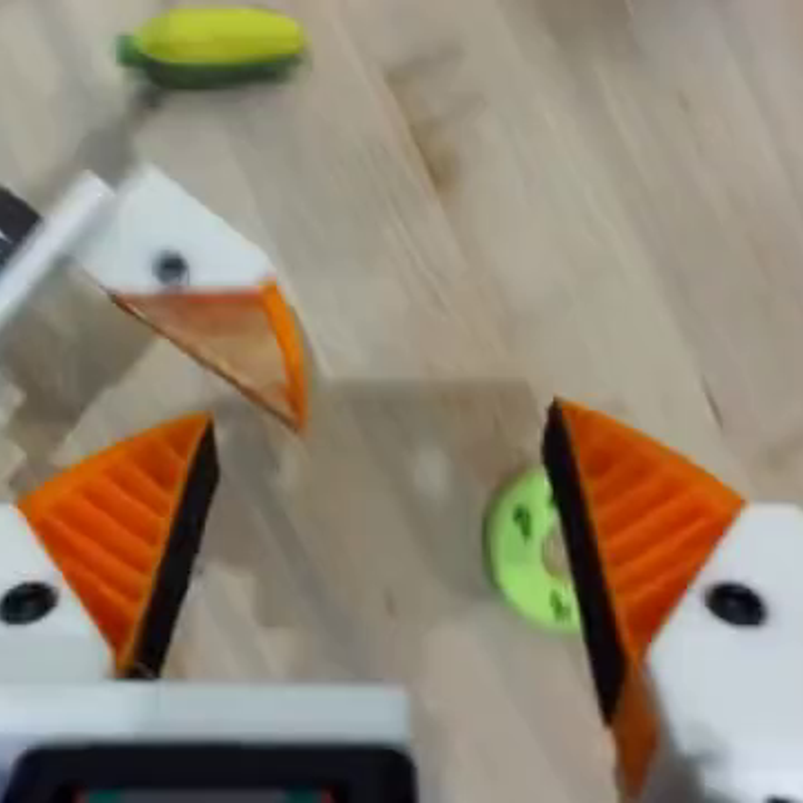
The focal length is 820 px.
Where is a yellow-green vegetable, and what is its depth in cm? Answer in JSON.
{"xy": [217, 43], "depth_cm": 39.9}
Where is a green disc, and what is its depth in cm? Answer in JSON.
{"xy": [527, 547], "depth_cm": 43.0}
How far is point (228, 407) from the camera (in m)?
0.44
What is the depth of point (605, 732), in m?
0.46
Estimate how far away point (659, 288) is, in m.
0.45
